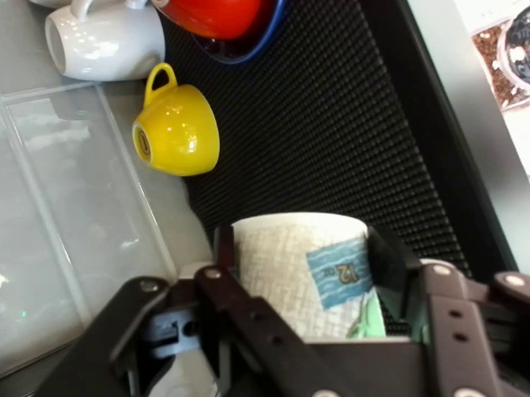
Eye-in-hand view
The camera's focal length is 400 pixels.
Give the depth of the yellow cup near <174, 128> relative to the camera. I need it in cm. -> 38.3 cm.
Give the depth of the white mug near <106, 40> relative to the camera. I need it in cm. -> 40.2 cm.
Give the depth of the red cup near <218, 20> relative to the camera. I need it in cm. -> 26.7 cm.
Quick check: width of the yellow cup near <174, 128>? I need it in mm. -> 77 mm.
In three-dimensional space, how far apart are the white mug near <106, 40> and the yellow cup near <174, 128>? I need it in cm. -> 11.6 cm.
